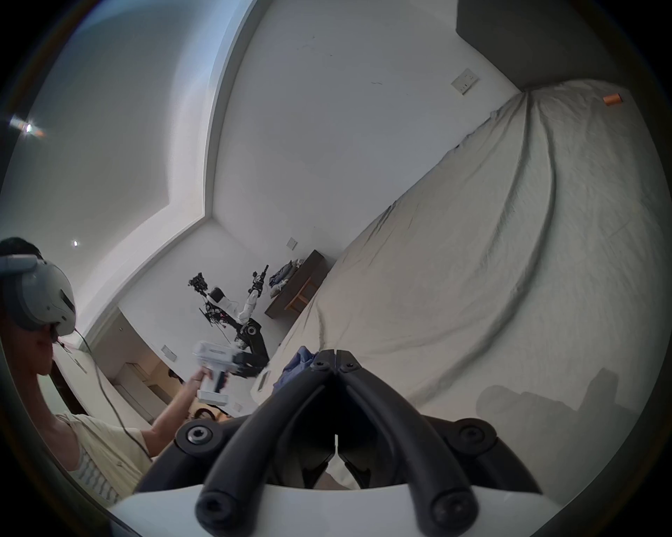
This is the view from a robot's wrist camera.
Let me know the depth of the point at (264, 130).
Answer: 139 cm
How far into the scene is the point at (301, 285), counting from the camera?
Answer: 189 cm
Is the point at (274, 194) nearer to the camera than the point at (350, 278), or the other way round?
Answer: The point at (350, 278)
